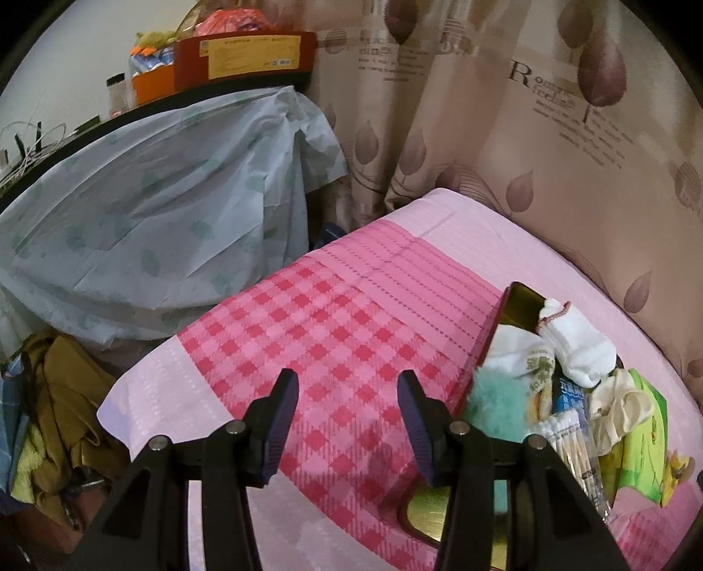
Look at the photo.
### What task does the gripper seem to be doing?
Probably sorting or picking up small household items

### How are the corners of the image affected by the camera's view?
The corners are dark, with a rounded black edge showing around the picture.

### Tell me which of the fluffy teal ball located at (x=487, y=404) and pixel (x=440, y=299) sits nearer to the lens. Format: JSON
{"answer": "fluffy teal ball located at (x=487, y=404)"}

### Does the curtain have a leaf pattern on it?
Yes, it has dark leaf shapes

